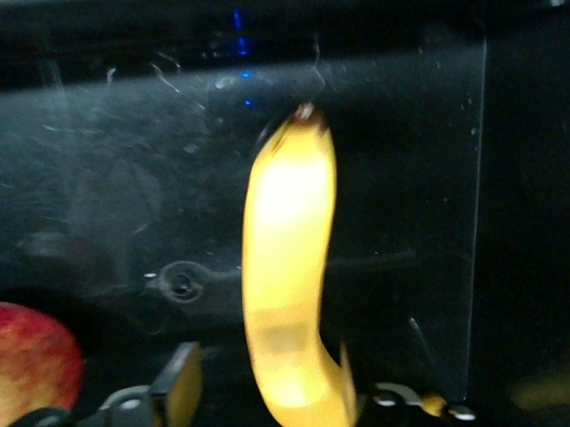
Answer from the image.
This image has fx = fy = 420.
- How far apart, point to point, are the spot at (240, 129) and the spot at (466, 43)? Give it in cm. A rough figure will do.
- 10 cm.
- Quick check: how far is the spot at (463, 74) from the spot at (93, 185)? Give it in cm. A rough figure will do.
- 17 cm.
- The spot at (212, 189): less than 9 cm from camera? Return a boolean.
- False
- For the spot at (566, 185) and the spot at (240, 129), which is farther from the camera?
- The spot at (240, 129).
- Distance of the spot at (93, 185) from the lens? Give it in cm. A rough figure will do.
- 19 cm.
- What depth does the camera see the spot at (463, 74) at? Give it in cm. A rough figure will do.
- 18 cm.
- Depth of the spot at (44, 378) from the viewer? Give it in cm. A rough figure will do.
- 17 cm.
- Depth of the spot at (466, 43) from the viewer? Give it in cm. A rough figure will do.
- 18 cm.
